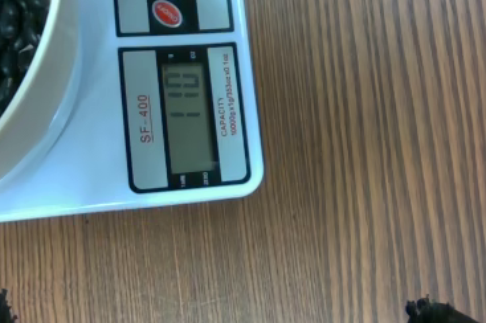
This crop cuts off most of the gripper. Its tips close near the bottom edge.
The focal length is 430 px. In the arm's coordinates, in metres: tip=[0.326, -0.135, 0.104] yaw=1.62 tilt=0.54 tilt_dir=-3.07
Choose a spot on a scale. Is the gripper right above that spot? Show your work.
Scale: at (151, 144)
Spot straight below the gripper: (224, 254)
Error right in the picture ~ -0.033 m
Error up in the picture ~ 0.053 m
Picture right, in the arm's axes = (cos(yaw), sin(yaw)) = (cos(1.62), sin(1.62)) = (-0.049, 0.999)
Picture up, in the arm's axes = (-sin(yaw), cos(yaw)) = (-0.999, -0.049)
Move = error right * picture right + error up * picture up = -0.033 * (-0.049, 0.999) + 0.053 * (-0.999, -0.049) = (-0.051, -0.036) m
New position = tip + move = (0.326, -0.135) + (-0.051, -0.036) = (0.275, -0.171) m
Length of the move = sqrt((-0.051)**2 + (-0.036)**2) = 0.062 m
Lined up (within 0.02 m)? 0.062 >= 0.02, so no
